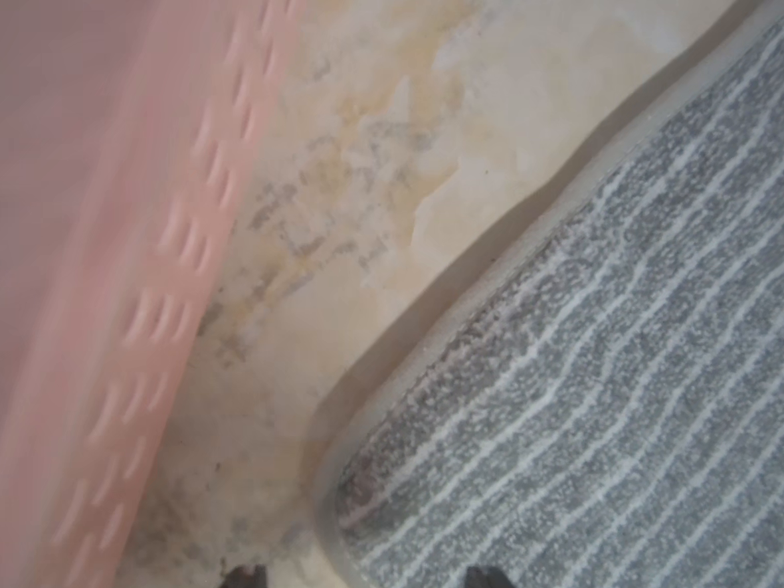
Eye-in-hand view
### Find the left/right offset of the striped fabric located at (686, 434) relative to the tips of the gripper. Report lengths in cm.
Approximately 10.0 centimetres to the right.

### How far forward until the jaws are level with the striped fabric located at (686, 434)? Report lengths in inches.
1.5 inches along the approach axis.

